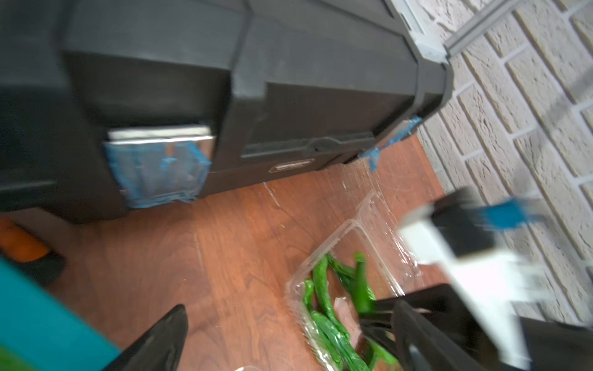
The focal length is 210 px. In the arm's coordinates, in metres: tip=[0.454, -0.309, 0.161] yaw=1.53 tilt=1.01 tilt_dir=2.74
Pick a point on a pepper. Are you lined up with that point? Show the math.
Pepper: pixel (320, 271)
Where the gripper would land if lowered vertically: (223, 302)
Offset right in the picture ~ 0.116 m
Offset up in the picture ~ 0.032 m
Picture right, in the arm's axes = (cos(yaw), sin(yaw)) = (cos(1.53), sin(1.53)) = (0.041, 0.999)
Picture up, in the arm's axes = (-sin(yaw), cos(yaw)) = (-0.999, 0.041)
Move = offset right * picture right + offset up * picture up = 0.116 * (0.041, 0.999) + 0.032 * (-0.999, 0.041) = (-0.027, 0.117) m
Target = tip + move = (0.454, -0.309) + (-0.027, 0.117) = (0.427, -0.192) m
Length of the move = sqrt((-0.027)**2 + 0.117**2) = 0.120 m
Lined up (within 0.02 m)? 0.120 >= 0.02, so no
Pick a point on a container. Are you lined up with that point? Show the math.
Container: pixel (367, 235)
Where the gripper would land if lowered vertically: (223, 302)
Offset right in the picture ~ 0.216 m
Offset up in the picture ~ 0.088 m
Picture right, in the arm's axes = (cos(yaw), sin(yaw)) = (cos(1.53), sin(1.53)) = (0.041, 0.999)
Picture up, in the arm's axes = (-sin(yaw), cos(yaw)) = (-0.999, 0.041)
Move = offset right * picture right + offset up * picture up = 0.216 * (0.041, 0.999) + 0.088 * (-0.999, 0.041) = (-0.079, 0.219) m
Target = tip + move = (0.454, -0.309) + (-0.079, 0.219) = (0.375, -0.090) m
Length of the move = sqrt((-0.079)**2 + 0.219**2) = 0.233 m
Lined up (within 0.02 m)? 0.233 >= 0.02, so no
